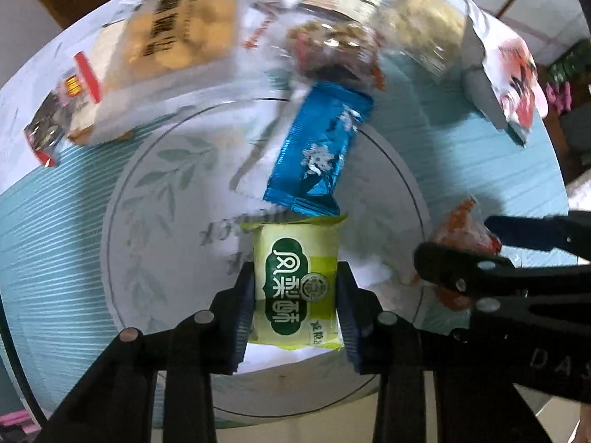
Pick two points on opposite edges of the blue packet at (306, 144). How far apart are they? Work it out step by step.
Actual size ≈ 3.0 cm
Edge pixels: (285, 138), (345, 156)
Apparent size = √((345 - 285)² + (156 - 138)²) = 63 px
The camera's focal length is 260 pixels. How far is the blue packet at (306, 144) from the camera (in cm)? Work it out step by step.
Distance = focal length × actual size / apparent size = 260 × 3.0 / 63 = 12.4 cm
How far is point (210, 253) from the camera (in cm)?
13.0
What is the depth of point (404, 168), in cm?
14.0
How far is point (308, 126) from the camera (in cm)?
11.9
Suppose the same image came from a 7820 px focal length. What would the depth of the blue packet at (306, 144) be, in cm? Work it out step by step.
Distance = focal length × actual size / apparent size = 7820 × 3.0 / 63 = 372.4 cm
